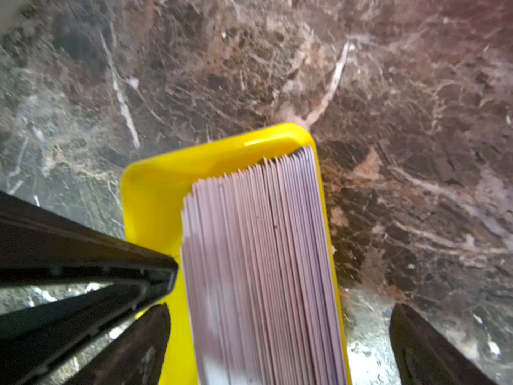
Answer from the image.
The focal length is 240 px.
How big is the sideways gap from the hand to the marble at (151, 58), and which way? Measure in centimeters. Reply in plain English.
Best guess: 8.4 cm left.
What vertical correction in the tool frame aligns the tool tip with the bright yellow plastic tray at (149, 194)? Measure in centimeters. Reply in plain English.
Nudge it 2.9 cm up.
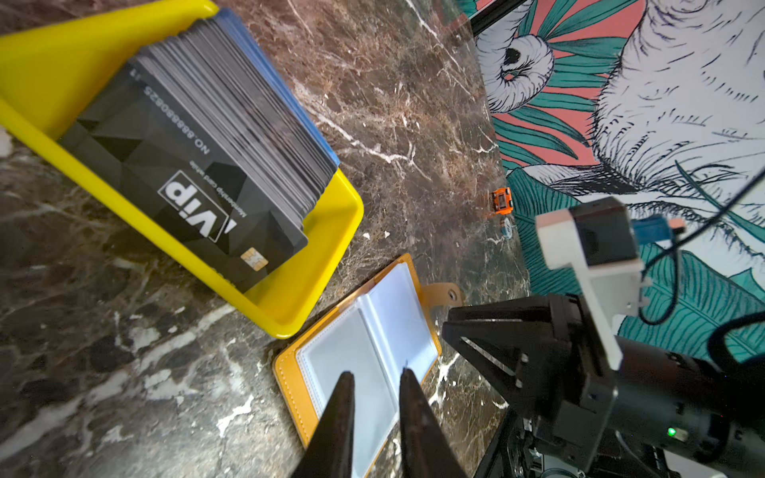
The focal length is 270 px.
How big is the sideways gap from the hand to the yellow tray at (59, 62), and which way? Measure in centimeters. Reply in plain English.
Best guess: 10.5 cm left.
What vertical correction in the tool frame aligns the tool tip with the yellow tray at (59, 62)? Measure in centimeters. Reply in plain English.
Nudge it 9.5 cm up.
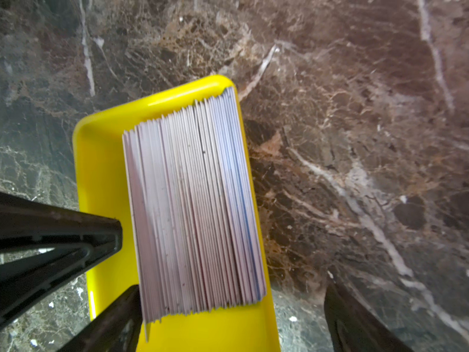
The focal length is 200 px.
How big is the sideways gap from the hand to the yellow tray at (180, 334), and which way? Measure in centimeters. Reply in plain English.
Best guess: 3.1 cm left.
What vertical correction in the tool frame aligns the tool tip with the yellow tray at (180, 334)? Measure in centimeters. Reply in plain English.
Nudge it 3.9 cm down.
